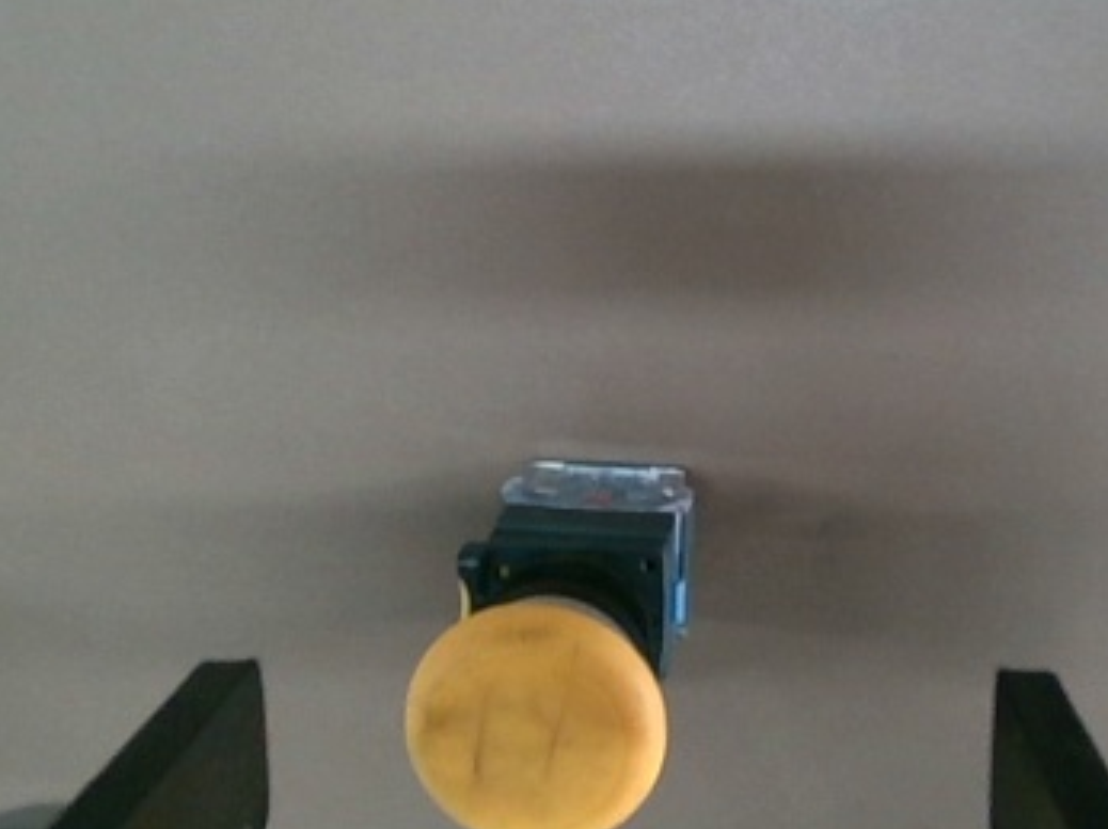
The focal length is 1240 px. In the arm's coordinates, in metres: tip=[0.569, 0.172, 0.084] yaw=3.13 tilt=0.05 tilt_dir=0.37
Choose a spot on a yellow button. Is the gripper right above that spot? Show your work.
Yellow button: at (539, 721)
Where the gripper would land: (671, 556)
Offset right in the image ~ -0.016 m
Offset up in the image ~ -0.009 m
Image right, in the arm's axes = (cos(yaw), sin(yaw)) = (cos(3.13), sin(3.13)) = (-1.000, 0.012)
Image up, in the arm's axes = (-sin(yaw), cos(yaw)) = (-0.012, -1.000)
Move = offset right * image right + offset up * image up = -0.016 * (-1.000, 0.012) + (-0.009) * (-0.012, -1.000) = (0.016, 0.009) m
Goal = tip + move = (0.569, 0.172) + (0.016, 0.009) = (0.585, 0.181) m
Length of the move = sqrt(0.016**2 + 0.009**2) = 0.018 m
Lined up (within 0.02 m)? 0.018 < 0.02, so yes
